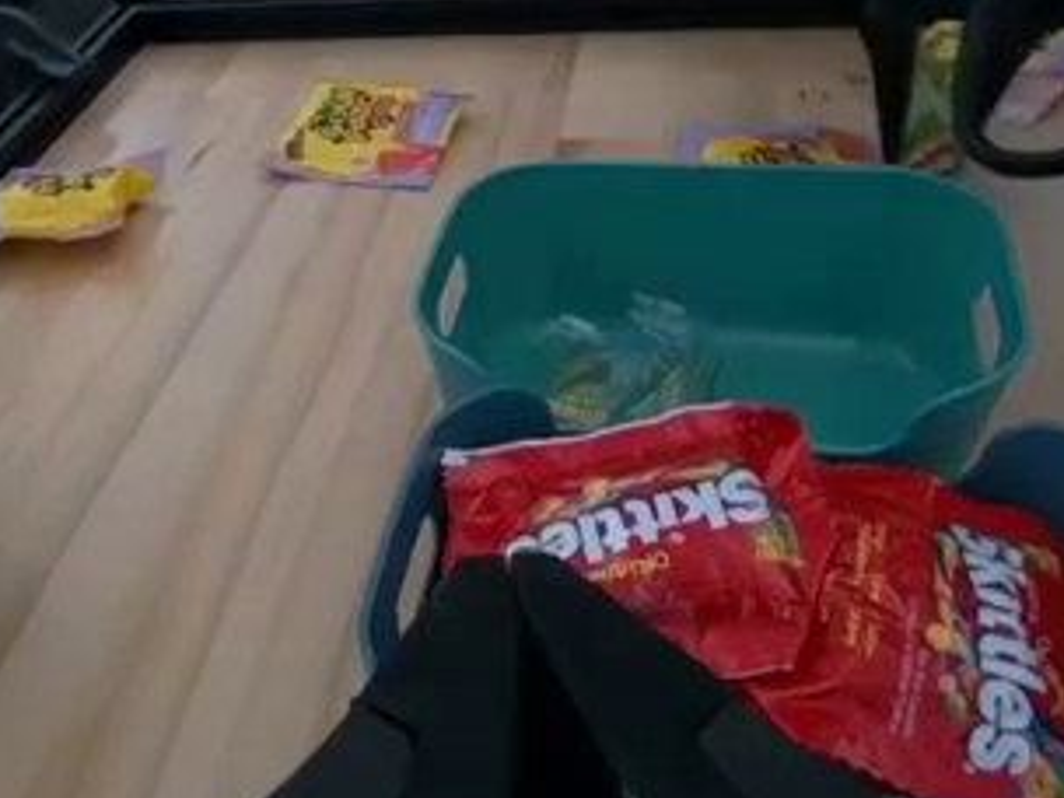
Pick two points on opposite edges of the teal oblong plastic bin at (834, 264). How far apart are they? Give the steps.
True size ≈ 15.9 cm
Edges: (434, 250), (1026, 337)
Size in the image = √((1026 − 434)² + (337 − 250)²) = 598 px
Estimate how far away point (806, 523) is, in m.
0.229
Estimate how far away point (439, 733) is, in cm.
7.0
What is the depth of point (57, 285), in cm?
45.2
